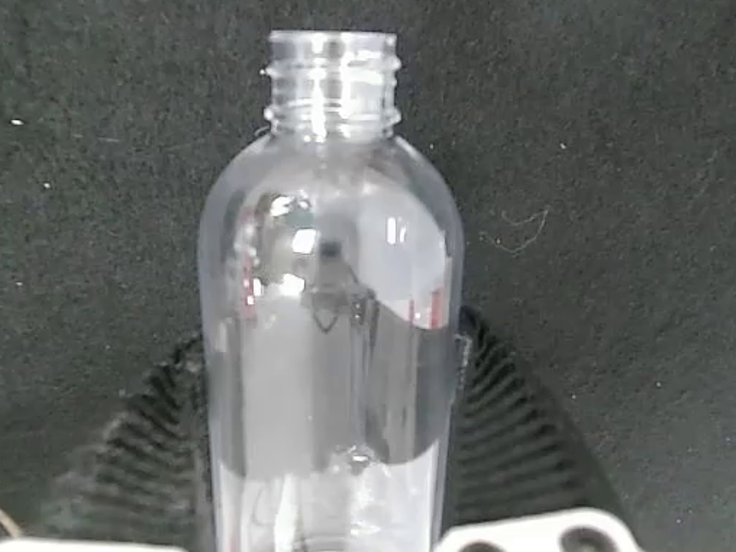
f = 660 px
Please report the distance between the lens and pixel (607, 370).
18.1 cm
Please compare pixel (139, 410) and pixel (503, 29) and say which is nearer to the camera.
Pixel (139, 410)
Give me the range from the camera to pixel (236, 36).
13.5 cm
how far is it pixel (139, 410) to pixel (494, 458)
5.4 cm
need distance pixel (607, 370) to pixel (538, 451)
9.4 cm
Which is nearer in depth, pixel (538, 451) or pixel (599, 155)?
Pixel (538, 451)
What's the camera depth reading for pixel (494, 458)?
9.6 cm
